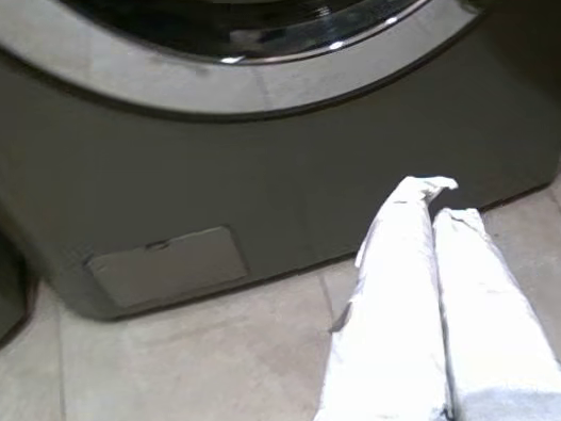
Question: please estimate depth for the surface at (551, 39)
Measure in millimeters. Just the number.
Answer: 683

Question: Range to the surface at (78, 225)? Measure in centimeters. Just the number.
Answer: 71.5

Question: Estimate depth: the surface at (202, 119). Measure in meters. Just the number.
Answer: 0.632

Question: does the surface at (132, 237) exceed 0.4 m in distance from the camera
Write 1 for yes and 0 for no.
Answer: 1

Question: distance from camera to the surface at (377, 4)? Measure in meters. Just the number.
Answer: 0.604

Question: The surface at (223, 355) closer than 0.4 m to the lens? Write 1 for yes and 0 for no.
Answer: 0

